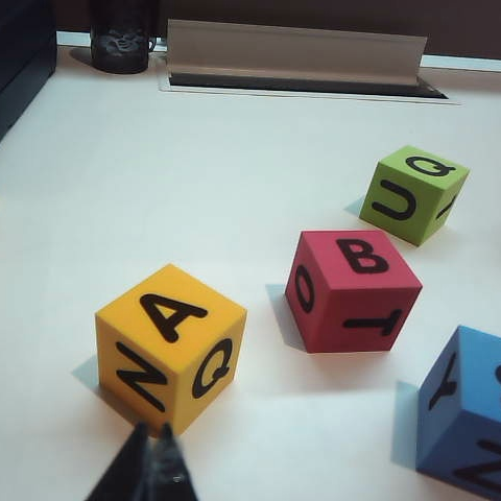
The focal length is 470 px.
### Please work out how wide the red block near (352, 289) is.
Probably around 79 millimeters.

### teleop here, will the yellow-orange block near (170, 346) fit between the pads at 100 millimeters open?
Yes

### For this image, determine the depth of the lime-green block near (411, 192).
Depth: 347 millimeters.

